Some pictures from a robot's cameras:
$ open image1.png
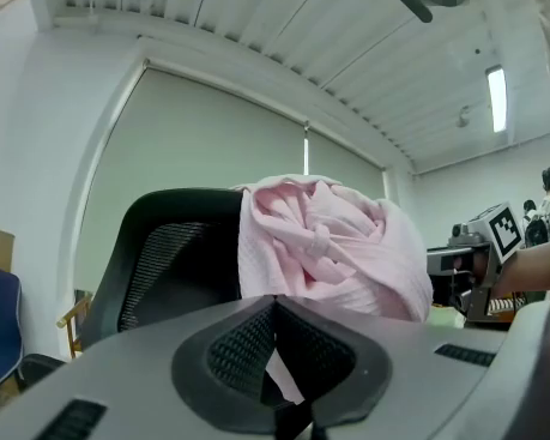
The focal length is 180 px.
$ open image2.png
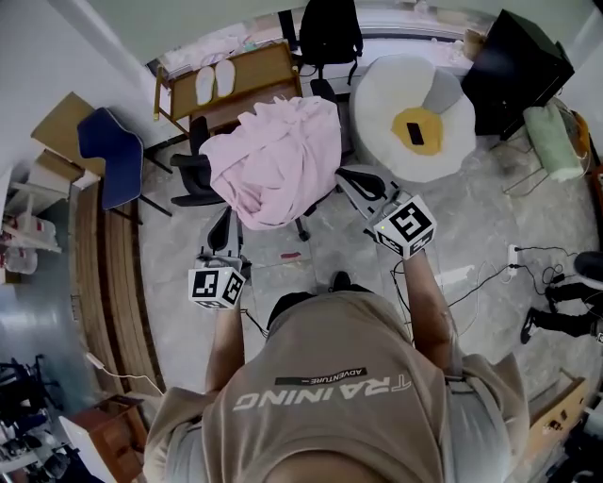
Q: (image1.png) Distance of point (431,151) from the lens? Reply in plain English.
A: The depth of point (431,151) is 2.56 m.
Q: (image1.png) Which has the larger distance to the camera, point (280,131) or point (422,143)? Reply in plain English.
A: Of point (280,131) and point (422,143), the more remote from the camera is point (422,143).
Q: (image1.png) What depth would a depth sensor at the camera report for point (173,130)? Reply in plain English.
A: From where the picture was taken, point (173,130) is about 1.19 m away.
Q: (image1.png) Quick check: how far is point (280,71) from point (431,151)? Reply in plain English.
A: Taking depth into account, point (280,71) and point (431,151) are 3.03 m apart.
